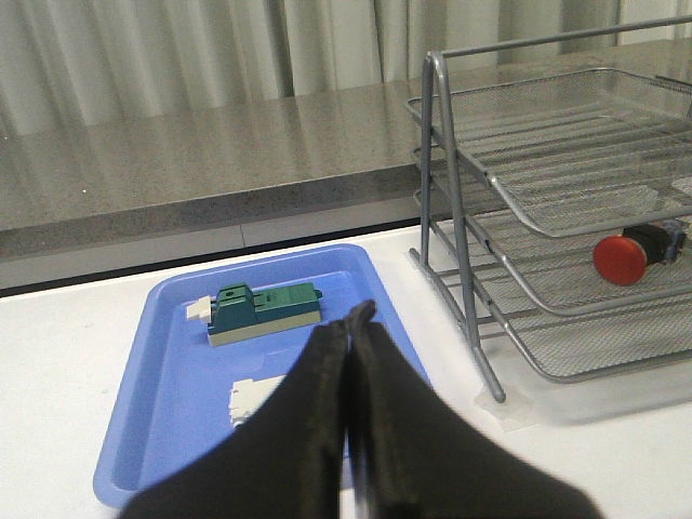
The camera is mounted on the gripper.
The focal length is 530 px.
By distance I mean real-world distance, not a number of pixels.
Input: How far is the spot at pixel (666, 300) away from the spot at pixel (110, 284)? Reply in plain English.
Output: 65 cm or so.
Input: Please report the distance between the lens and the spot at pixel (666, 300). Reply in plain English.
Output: About 51 cm.
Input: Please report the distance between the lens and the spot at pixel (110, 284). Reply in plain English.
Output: It's 71 cm away.
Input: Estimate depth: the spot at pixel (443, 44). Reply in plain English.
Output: Maybe 125 cm.
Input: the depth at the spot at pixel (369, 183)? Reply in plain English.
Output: I'd estimate 72 cm.
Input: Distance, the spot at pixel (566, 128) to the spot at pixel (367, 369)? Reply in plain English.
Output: Roughly 54 cm.
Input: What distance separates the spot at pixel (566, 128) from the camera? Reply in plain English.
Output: Roughly 56 cm.
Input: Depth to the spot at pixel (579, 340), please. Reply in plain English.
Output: The spot at pixel (579, 340) sits about 49 cm away.
